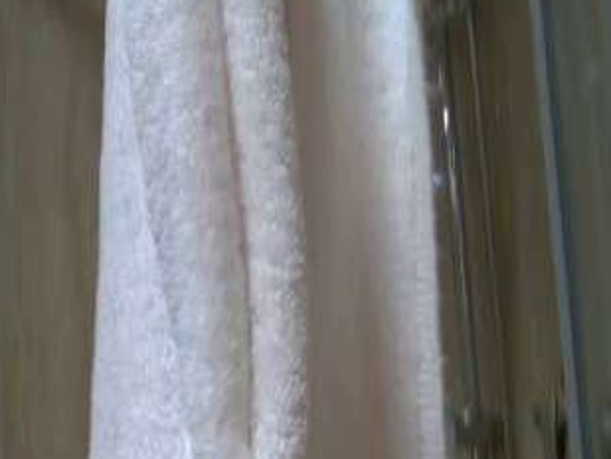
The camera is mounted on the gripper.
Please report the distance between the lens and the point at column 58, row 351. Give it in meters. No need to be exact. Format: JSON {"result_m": 1.07}
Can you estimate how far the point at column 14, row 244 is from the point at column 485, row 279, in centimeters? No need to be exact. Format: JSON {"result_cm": 79}
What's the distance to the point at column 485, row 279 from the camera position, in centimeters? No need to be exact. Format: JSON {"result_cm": 111}
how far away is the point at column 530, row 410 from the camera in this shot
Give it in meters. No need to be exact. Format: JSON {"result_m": 1.04}
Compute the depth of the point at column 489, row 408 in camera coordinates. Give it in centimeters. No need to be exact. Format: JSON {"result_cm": 108}
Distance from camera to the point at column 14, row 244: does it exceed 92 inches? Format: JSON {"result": false}
